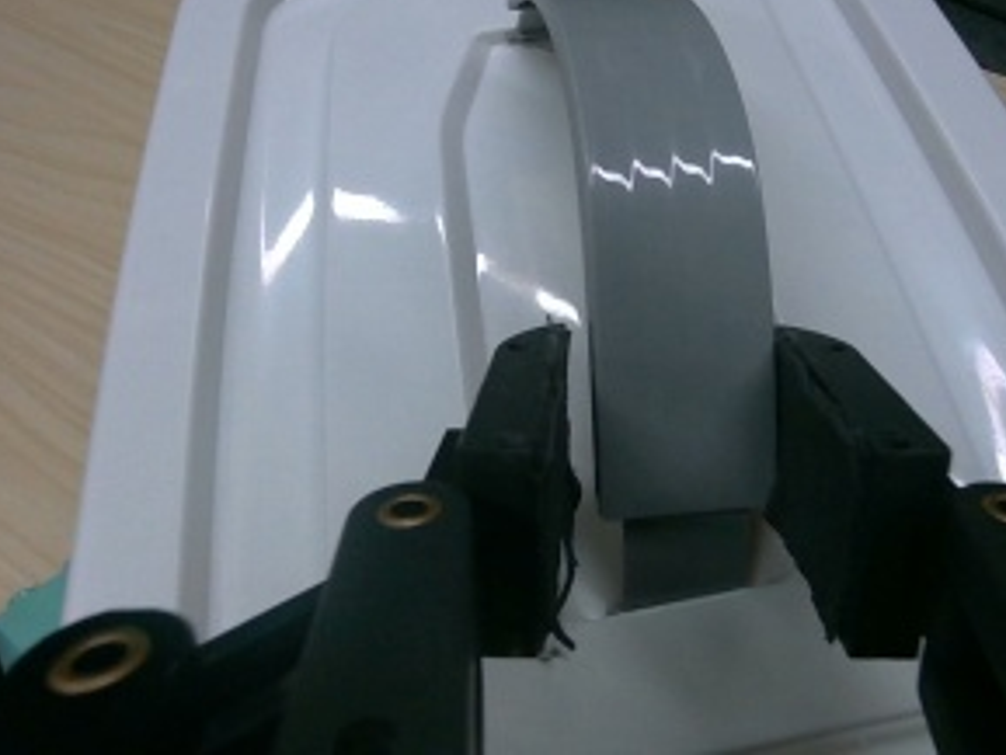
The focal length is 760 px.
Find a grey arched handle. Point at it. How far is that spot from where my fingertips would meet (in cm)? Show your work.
Where the fingertips would meet: at (664, 380), depth ≈ 11.2 cm
Grey arched handle: at (663, 464), depth ≈ 10.0 cm
Ahead = object depth − fingertip depth = 10.0 − 11.2 = -1.2 cm
Right of the fingertips ≈ -0.1 cm
Down from the fingertips ≈ 1.0 cm
Total distance = √(ahead² + right² + down²) = √((-1.2)² + (-0.1)² + 1.0²) = 1.6 cm
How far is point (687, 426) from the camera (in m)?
0.100
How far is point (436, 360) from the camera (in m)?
0.192
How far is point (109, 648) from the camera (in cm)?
5.8
